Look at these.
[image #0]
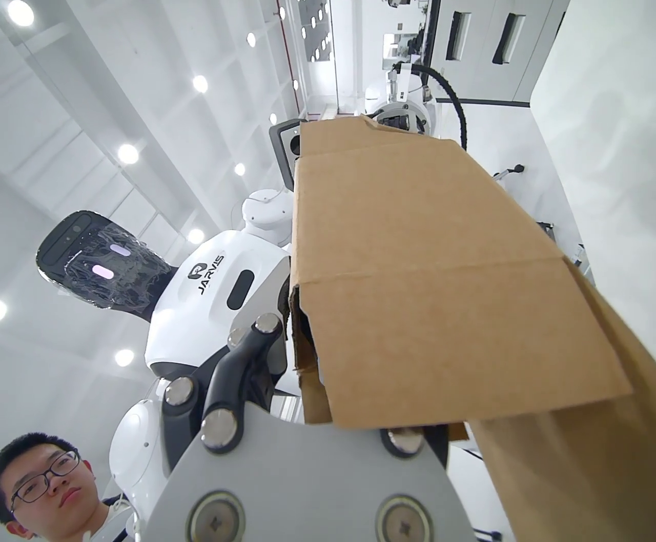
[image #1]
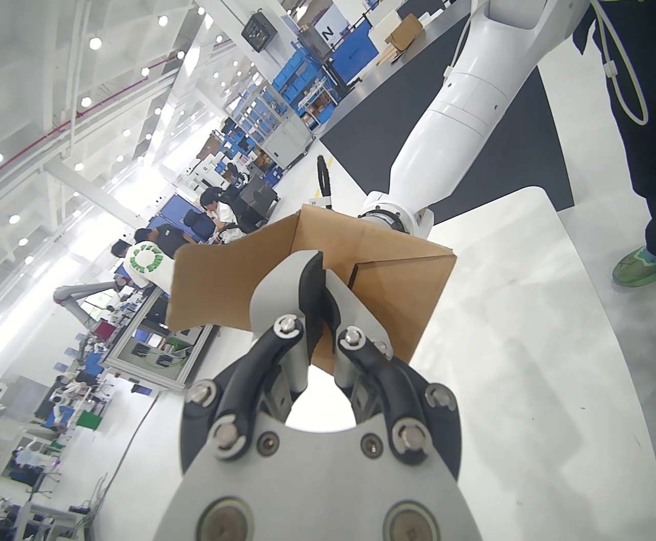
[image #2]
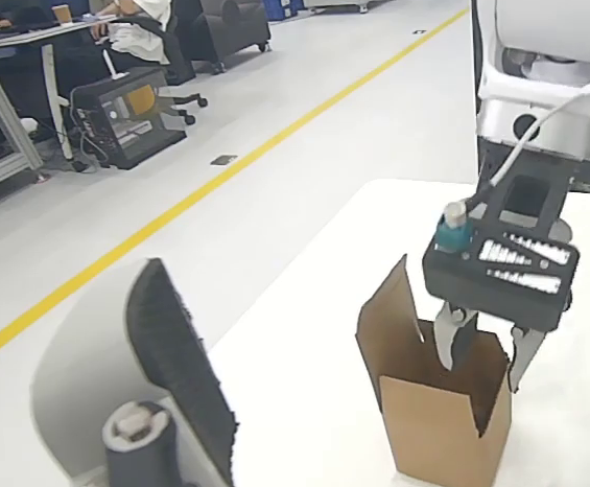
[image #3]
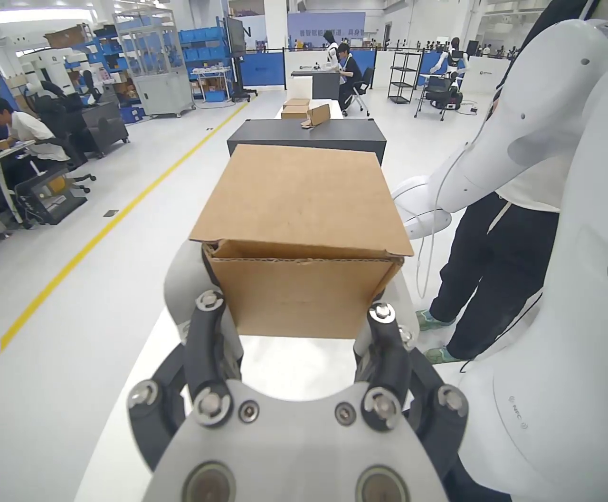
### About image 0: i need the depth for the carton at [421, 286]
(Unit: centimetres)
7 cm

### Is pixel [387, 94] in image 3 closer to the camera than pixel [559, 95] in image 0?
No

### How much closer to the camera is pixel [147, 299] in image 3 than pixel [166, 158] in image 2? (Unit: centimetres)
157 cm

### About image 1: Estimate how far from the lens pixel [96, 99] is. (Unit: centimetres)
554 cm

